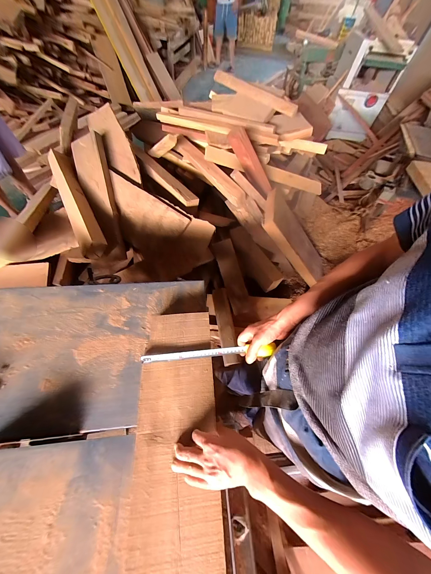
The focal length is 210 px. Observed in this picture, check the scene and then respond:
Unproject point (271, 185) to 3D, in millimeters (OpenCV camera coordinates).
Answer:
(317, -576, 1199)

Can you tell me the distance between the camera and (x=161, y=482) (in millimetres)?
418

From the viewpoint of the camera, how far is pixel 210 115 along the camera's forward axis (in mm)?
1264

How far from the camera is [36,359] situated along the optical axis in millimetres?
554

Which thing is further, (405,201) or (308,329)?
(405,201)

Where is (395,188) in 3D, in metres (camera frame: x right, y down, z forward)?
(1.158, -0.632, 1.355)

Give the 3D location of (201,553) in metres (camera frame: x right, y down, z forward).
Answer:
(-0.025, 0.469, 0.370)

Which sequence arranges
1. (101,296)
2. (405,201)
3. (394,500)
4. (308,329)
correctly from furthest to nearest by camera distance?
(405,201) > (101,296) > (308,329) > (394,500)

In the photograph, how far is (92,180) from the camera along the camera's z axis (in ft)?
3.848

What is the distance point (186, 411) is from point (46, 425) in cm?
32.8

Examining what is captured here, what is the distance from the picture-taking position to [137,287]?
682mm

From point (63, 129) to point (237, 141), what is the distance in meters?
1.095

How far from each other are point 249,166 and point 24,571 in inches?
57.85

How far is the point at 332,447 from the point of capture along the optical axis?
27.5 cm

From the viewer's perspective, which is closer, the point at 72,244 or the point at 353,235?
the point at 72,244

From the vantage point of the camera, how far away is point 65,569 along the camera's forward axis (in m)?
0.376

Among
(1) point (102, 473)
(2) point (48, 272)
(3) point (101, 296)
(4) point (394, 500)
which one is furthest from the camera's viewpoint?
(2) point (48, 272)

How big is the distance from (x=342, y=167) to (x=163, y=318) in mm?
2502

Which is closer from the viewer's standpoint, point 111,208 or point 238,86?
point 111,208

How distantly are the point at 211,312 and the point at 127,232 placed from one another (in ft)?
2.219

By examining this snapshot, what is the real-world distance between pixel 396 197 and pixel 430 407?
173.9 centimetres

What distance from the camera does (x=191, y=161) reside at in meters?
1.397

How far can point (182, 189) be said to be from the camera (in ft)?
3.958
